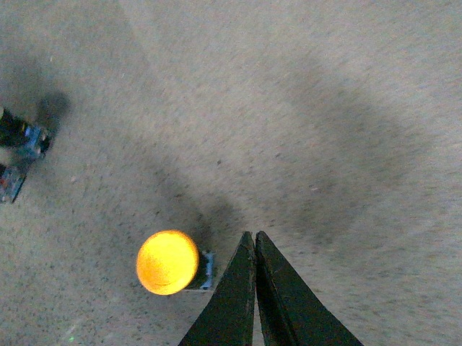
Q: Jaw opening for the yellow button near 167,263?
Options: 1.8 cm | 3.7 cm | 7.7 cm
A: 3.7 cm
